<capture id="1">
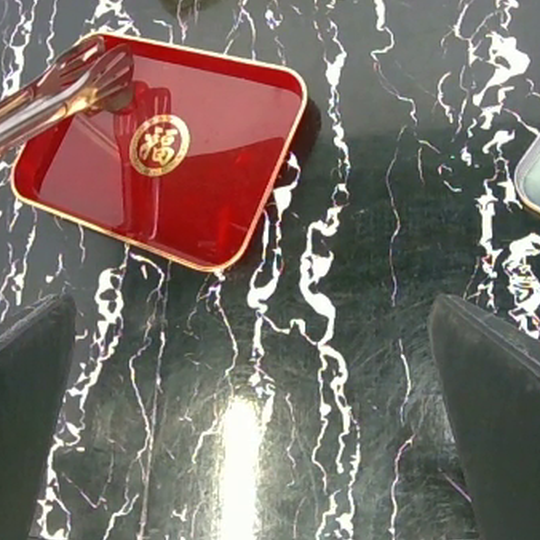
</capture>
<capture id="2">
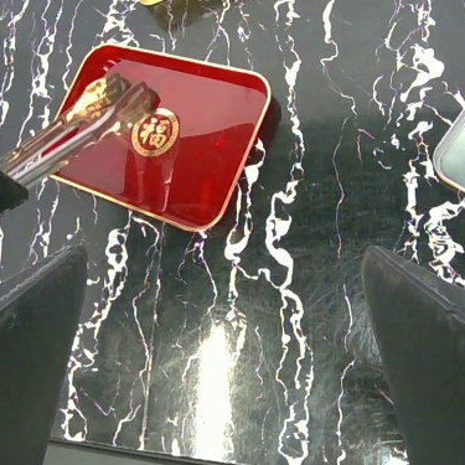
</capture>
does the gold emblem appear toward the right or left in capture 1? left
